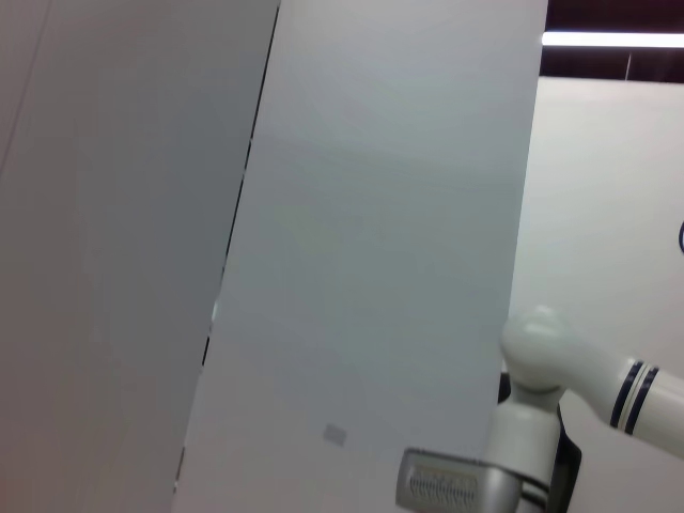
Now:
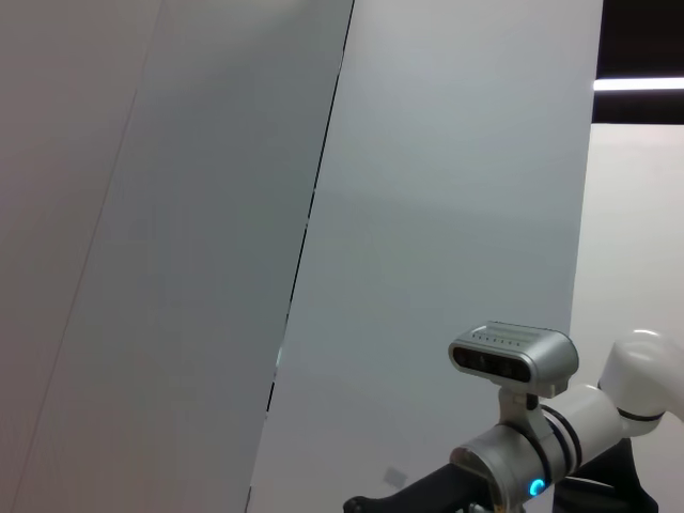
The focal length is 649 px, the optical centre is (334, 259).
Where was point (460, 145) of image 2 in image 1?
[409, 89]
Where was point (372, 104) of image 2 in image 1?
[317, 41]
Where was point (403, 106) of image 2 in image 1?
[350, 45]
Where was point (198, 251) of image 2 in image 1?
[122, 195]
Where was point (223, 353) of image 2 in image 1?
[153, 306]
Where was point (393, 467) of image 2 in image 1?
[334, 425]
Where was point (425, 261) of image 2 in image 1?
[370, 211]
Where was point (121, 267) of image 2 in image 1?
[30, 211]
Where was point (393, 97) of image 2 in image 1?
[340, 35]
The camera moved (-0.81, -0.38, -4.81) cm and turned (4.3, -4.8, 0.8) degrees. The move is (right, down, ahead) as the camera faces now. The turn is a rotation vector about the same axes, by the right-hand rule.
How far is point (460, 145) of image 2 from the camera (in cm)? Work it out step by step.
Same point in image 1: (409, 89)
Lens distortion: small
With the camera's turn undone = (409, 89) rotated by (-4.3, 4.8, -0.8) degrees = (461, 137)
Shift in y = 137 - 145 = -8 px, too small to triangulate
Depth by eye ≈ 101.1 cm
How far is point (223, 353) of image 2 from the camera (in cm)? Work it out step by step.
Same point in image 1: (153, 306)
Lens distortion: small
With the camera's turn undone = (153, 306) rotated by (-4.3, 4.8, -0.8) degrees = (210, 356)
Shift in x = 210 - 223 = -13 px
Pixels from centre = 210 - 334 = -124 px
Depth = (focal length · move right - pixels from centre · move ahead) / shift = (649 · (-0.81) - (-124) · (-4.81)) / (-13) = (-525.69 - 596.44) / (-13) = -1122.13 / (-13) = 86.3 cm
